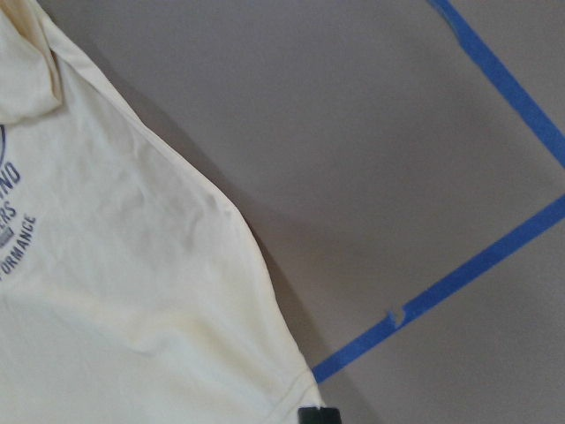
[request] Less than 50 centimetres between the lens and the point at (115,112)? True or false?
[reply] true
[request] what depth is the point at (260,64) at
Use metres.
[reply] Close to 0.25 metres.
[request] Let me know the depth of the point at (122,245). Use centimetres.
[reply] Estimated at 28 centimetres.
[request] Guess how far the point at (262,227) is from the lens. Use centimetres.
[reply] I'd estimate 26 centimetres.
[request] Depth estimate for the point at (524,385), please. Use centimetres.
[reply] 23 centimetres, roughly.
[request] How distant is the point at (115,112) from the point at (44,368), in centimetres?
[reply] Roughly 20 centimetres in a straight line.
